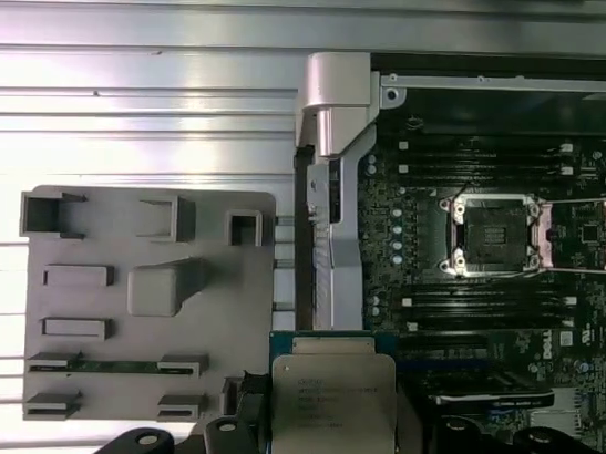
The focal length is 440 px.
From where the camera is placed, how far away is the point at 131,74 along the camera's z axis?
0.40m

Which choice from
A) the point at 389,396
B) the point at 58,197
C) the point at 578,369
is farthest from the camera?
the point at 578,369

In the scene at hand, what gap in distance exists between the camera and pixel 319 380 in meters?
0.15

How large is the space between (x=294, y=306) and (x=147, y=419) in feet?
0.54

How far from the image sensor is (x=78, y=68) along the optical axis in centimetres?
40.2

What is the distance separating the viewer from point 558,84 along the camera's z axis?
247mm

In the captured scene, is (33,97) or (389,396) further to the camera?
(33,97)

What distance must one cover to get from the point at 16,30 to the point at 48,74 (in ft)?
0.17

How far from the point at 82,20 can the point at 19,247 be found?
217mm

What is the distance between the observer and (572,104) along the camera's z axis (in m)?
0.30

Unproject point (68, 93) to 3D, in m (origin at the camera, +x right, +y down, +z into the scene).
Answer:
(-0.216, -0.123, 0.402)

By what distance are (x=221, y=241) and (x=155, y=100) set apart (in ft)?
0.47

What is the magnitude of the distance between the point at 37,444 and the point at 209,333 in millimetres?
186

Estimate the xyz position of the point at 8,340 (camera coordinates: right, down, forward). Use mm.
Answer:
(-266, 103, 394)

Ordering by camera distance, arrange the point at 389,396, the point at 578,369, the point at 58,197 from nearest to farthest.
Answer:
the point at 389,396 < the point at 58,197 < the point at 578,369

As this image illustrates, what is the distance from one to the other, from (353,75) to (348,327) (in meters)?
0.14

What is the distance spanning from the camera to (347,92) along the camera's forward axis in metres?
0.24

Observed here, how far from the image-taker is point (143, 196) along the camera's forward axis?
361 mm

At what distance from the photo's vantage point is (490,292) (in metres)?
0.39

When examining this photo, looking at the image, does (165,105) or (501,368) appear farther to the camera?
(165,105)

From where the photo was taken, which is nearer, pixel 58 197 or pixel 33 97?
pixel 58 197

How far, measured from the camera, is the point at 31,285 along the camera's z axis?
0.39 meters

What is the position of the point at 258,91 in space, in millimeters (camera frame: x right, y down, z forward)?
(-41, -126, 408)
